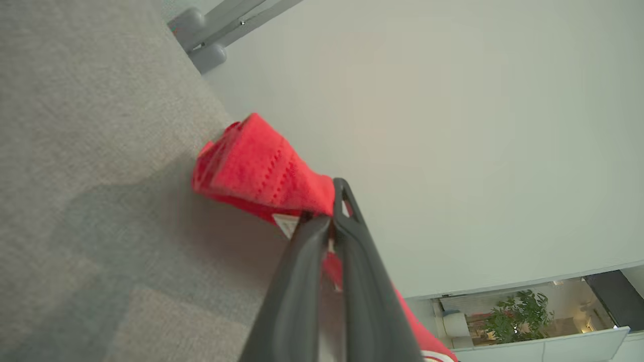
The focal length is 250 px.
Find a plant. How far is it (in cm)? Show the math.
Pixel: (519, 320)
Edges: (486, 320), (553, 312)
Span in the image = √((553 − 486)² + (320 − 312)²) = 67 px
Actual span ≈ 91.3 cm
Depth = focal length × actual span ÷ span in the image = 250 × 91.3 ÷ 67 = 340.7 cm
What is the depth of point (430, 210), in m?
0.60
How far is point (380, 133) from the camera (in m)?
0.52
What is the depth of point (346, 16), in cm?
40.9
